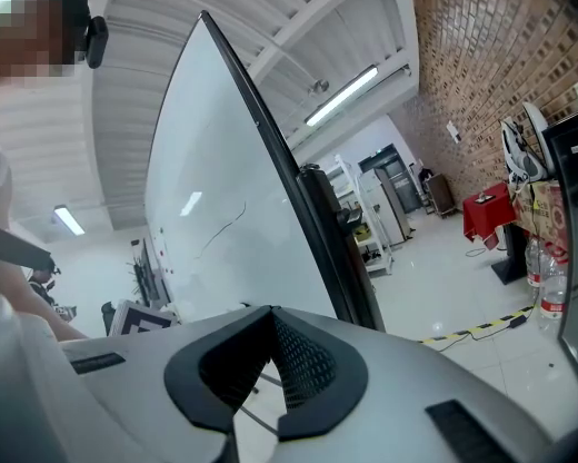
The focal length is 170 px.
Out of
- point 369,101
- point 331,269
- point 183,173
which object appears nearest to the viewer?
point 331,269

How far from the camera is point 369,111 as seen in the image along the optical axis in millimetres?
2427

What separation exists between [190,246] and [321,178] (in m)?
0.400

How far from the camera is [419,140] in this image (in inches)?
136.78

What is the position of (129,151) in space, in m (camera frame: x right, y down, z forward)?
(-2.140, -1.059, 1.541)

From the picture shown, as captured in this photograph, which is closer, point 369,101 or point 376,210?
point 369,101

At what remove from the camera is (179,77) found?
0.304 metres

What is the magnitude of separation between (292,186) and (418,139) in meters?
5.302

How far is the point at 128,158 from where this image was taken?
1.625 meters

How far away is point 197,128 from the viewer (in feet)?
0.901

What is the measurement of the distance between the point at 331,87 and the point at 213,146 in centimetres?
287.2

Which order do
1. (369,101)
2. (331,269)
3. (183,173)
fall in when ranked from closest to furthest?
1. (331,269)
2. (183,173)
3. (369,101)

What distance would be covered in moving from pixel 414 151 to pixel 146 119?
5.795 m

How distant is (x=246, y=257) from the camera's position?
9.86 inches

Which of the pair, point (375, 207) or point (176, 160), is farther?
point (375, 207)

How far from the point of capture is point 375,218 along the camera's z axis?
2969 millimetres

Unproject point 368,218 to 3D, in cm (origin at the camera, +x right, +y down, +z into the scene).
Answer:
(128.3, -19.6, 258.6)

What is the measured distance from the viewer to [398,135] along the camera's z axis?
3.652m

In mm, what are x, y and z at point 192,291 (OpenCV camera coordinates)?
(-314, 202, 489)

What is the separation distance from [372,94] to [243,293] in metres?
3.588

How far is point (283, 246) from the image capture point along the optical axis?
7.73 inches

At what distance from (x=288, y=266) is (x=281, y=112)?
9.265 feet

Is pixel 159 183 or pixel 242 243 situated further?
pixel 159 183
